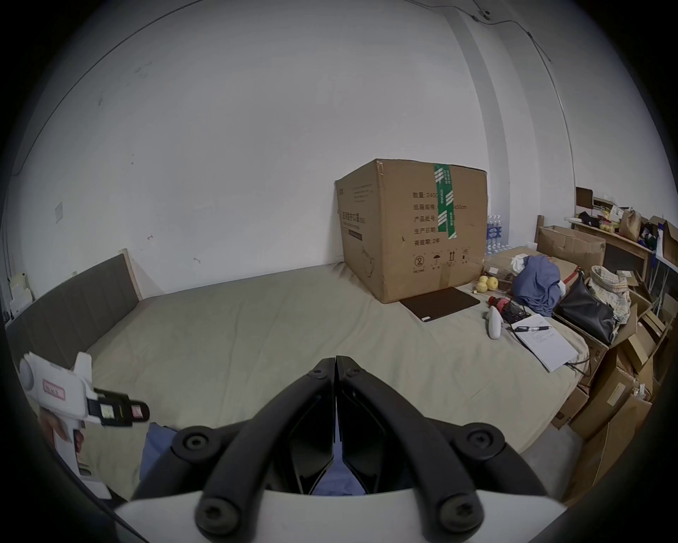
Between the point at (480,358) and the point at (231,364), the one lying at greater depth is the point at (231,364).
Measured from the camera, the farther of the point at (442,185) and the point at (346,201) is the point at (346,201).
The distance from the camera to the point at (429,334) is 504 mm.
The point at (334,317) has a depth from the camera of 648 mm.
